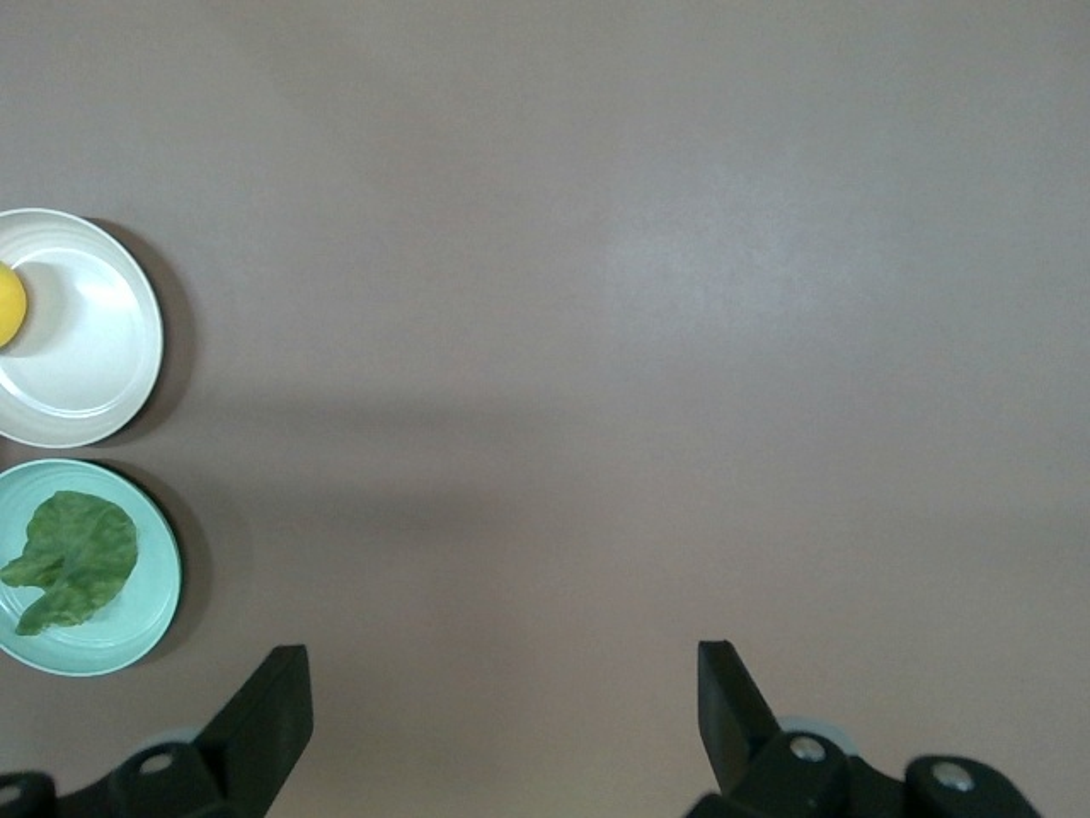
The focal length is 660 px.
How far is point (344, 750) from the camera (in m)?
0.607
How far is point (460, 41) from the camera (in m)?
0.523
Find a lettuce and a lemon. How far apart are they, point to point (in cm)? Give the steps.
Lettuce: at (74, 556), depth ~ 56.9 cm
Lemon: at (9, 307), depth ~ 52.3 cm
Offset across the image ~ 21.0 cm
Depth offset = 56.9 - 52.3 = 4.6 cm
Straight-line distance = sqrt(offset across the image**2 + depth offset**2) = sqrt(21.0**2 + 4.6**2) = 21.5 cm
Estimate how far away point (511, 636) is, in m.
0.586
